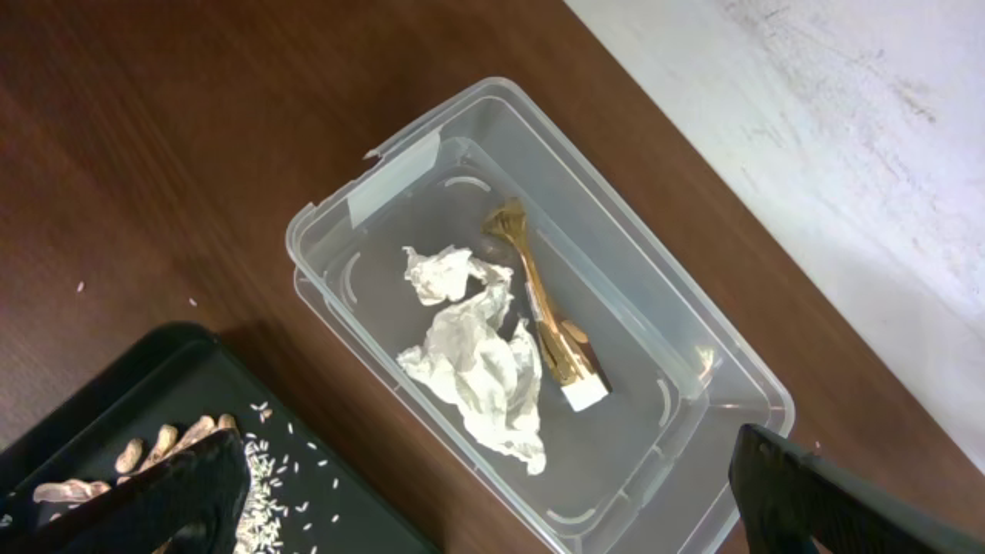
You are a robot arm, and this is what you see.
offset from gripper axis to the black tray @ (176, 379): left 215 mm, down 136 mm
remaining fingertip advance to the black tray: 199 mm
